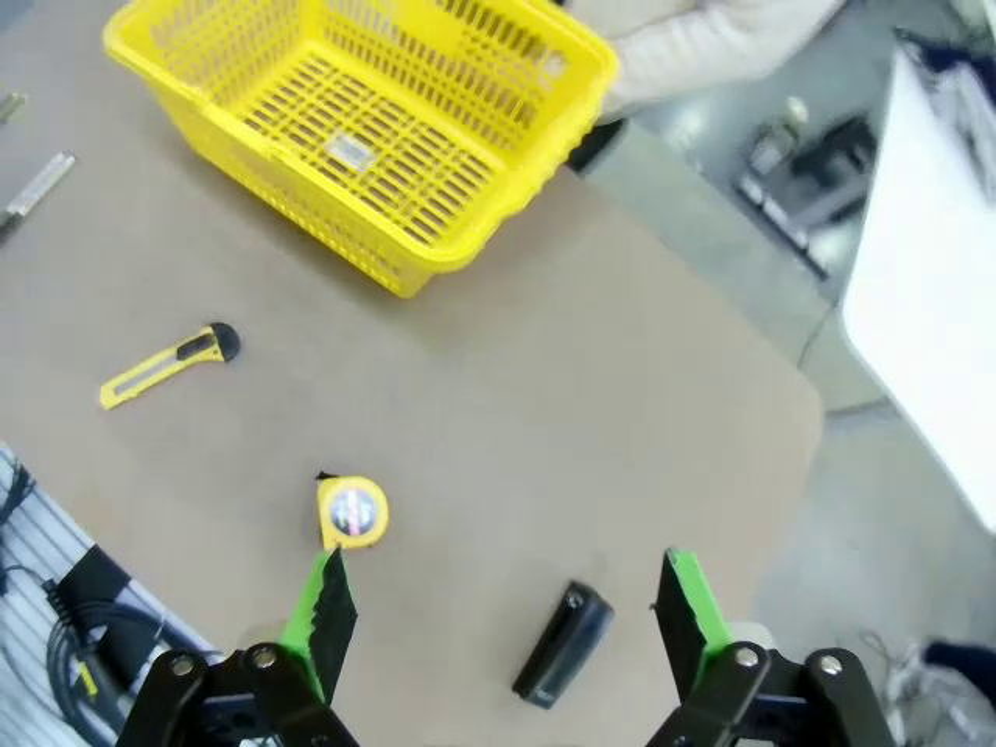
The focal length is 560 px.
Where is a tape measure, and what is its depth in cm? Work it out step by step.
Location: (352, 514)
Edge pixels: (352, 476), (352, 548)
Apparent size = 548 - 476 = 72 px
Real size ≈ 6.0 cm
Depth = focal length * real size / apparent size = 560 * 6.0 / 72 = 46.7 cm
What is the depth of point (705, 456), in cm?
56.4
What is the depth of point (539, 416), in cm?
52.5
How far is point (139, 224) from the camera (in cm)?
45.6
